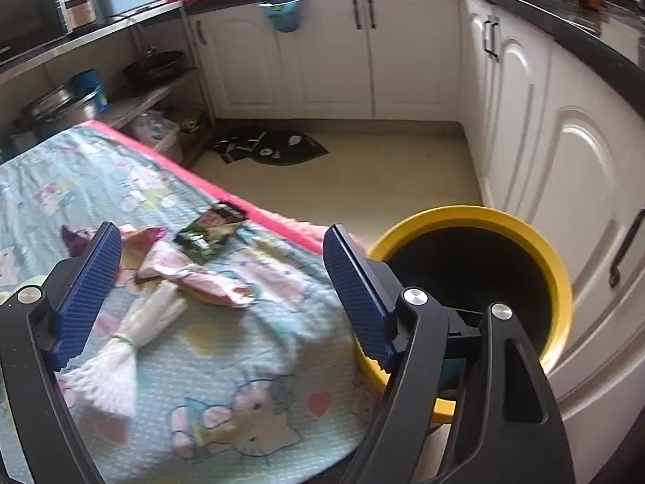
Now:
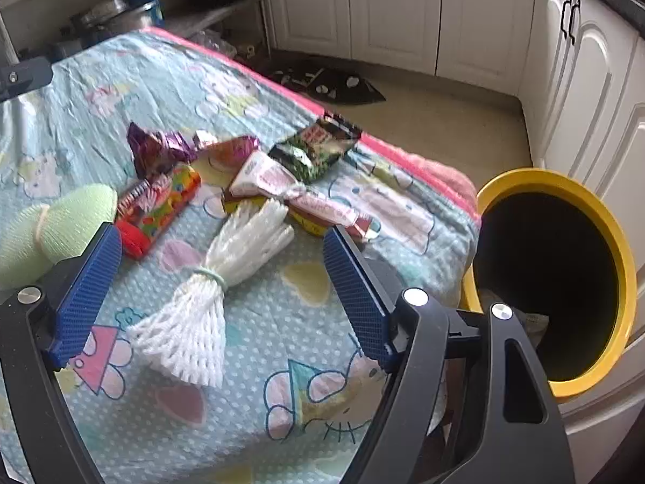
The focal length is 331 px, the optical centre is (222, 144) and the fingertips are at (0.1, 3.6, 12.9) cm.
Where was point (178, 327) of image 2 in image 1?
[97, 374]
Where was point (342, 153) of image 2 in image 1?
[232, 233]
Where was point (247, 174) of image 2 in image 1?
[149, 260]
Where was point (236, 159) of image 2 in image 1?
[146, 248]
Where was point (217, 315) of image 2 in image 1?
[129, 367]
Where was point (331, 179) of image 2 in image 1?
[223, 256]
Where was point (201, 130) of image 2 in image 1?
[124, 223]
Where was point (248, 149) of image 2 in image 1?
[152, 239]
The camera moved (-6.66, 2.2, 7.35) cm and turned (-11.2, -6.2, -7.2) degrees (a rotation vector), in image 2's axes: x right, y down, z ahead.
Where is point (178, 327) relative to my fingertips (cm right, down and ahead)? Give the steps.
In image 1: (97, 374)
Lens distortion: too large to triangulate
Estimated depth ≈ 16.3 cm
Right of the camera ≈ -2.4 cm
Down from the camera ≈ 10.2 cm
From the fingertips = (right, down, depth) - fingertips = (-2.4, 10.2, 16.3) - (0.1, 3.6, 12.9) = (-2.5, 6.6, 3.4) cm
Would closing now pinch that exact spot? no
